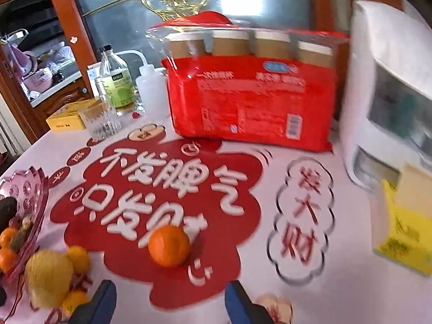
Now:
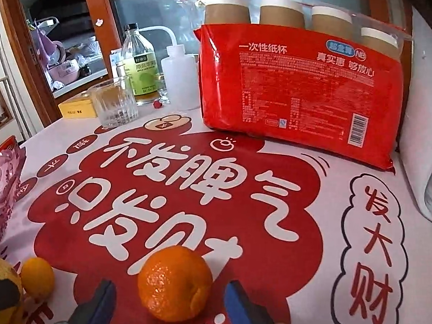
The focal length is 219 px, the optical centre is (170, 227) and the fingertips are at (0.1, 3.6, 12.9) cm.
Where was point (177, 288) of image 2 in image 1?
[170, 250]
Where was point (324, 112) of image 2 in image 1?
[265, 117]
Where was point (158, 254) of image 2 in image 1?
[156, 231]
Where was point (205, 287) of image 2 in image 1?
[187, 247]
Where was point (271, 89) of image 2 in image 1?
[223, 105]
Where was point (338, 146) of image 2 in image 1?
[279, 140]
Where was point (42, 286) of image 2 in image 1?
[83, 263]
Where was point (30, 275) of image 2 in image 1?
[74, 257]
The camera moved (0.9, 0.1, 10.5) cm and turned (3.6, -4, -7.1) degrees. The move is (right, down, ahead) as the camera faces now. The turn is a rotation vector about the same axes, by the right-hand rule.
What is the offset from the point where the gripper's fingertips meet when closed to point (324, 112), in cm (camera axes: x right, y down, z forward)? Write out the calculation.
Same point in image 1: (265, 117)
Lens distortion: too large to triangulate
Depth ≈ 18.2 cm
Right of the camera ≈ 17.9 cm
Down from the camera ≈ -13.4 cm
From the fingertips = (right, down, depth) - fingertips = (17.9, -13.4, 18.2) - (0.1, 3.6, 12.9) = (17.8, -17.0, 5.3) cm
Would the fingertips close on that exact spot? no
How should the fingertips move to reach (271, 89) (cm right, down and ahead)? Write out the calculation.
Same point in image 1: (223, 105)
Lens distortion: too large to triangulate
Depth ≈ 19.8 cm
Right of the camera ≈ 11.8 cm
Down from the camera ≈ -16.1 cm
From the fingertips = (right, down, depth) - fingertips = (11.8, -16.1, 19.8) - (0.1, 3.6, 12.9) = (11.7, -19.7, 6.9) cm
Would the fingertips close on that exact spot? no
